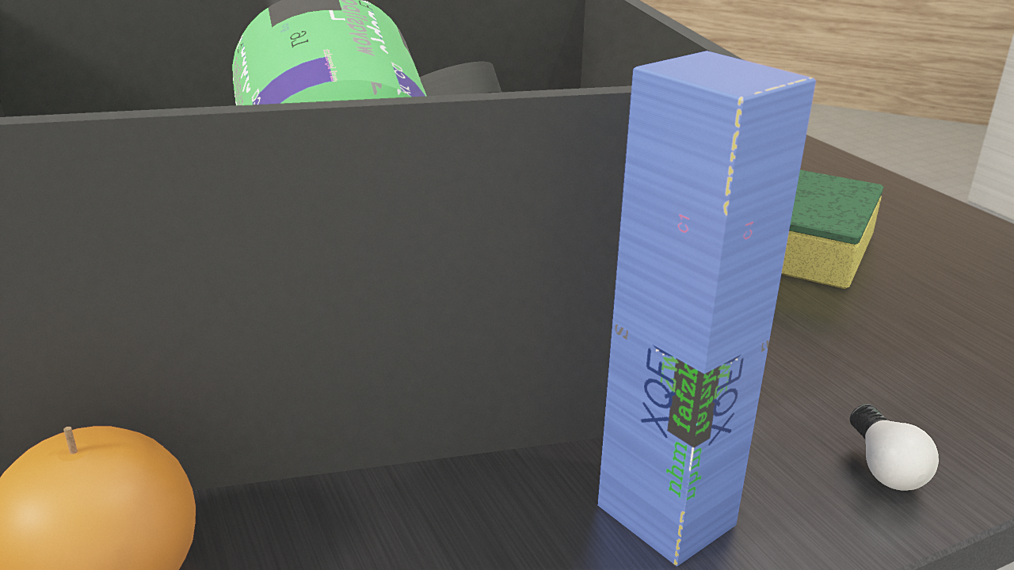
From the look of it, the bulb seen at (895, 450) is 15 inches from the camera.
In camera coordinates, the point at (907, 416) has a depth of 18 inches.
Straight-line distance, the box seen at (696, 290) to the sponge seen at (830, 228): 11 inches.
Looking through the camera, the point at (408, 216) is about 14 inches away.
Along the camera's viewing axis, the sponge seen at (830, 228) is 22 inches out.
